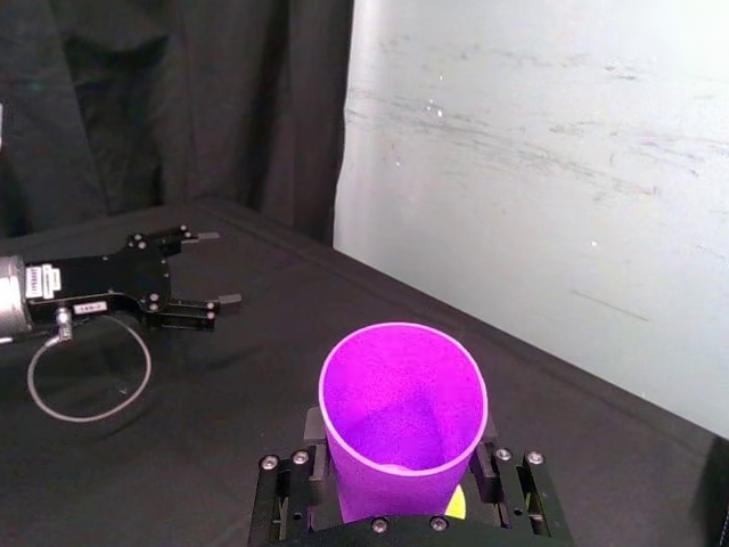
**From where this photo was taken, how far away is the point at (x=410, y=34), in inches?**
about 31.2 in

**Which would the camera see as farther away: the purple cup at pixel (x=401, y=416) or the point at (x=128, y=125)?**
the point at (x=128, y=125)

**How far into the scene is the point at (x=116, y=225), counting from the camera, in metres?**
about 0.719 m

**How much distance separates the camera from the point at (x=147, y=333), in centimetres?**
about 48.7 cm

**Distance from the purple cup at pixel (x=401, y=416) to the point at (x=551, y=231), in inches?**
about 24.4 in

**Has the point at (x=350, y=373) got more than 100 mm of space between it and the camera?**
yes

